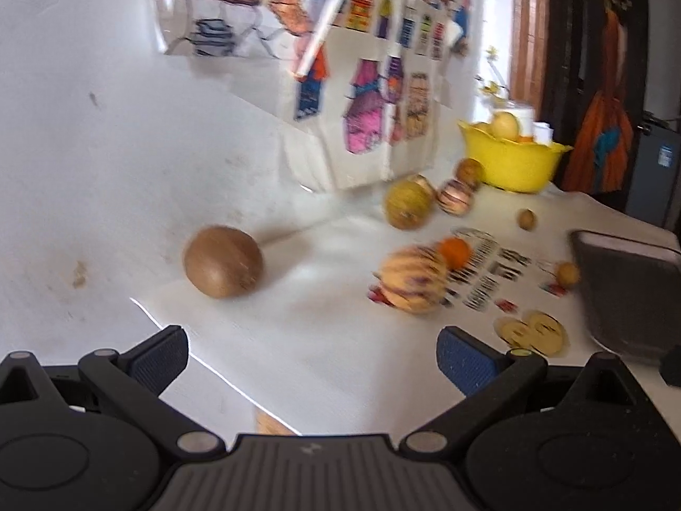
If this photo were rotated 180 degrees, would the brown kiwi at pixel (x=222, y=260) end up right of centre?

Yes

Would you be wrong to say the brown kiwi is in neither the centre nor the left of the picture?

Yes

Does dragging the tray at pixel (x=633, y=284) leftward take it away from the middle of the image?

No

